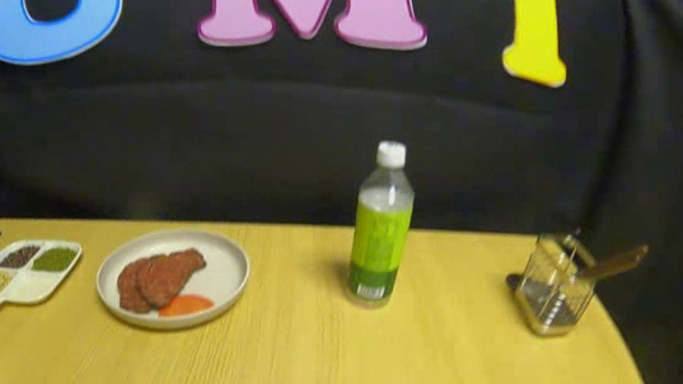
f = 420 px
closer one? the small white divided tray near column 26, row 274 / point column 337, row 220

the small white divided tray near column 26, row 274

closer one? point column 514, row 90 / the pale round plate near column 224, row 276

the pale round plate near column 224, row 276

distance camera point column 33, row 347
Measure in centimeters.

33.7 cm

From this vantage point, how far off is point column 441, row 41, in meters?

0.618 m

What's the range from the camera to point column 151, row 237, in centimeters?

55.6 cm

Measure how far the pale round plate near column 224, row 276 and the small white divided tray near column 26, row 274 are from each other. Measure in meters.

0.294 m

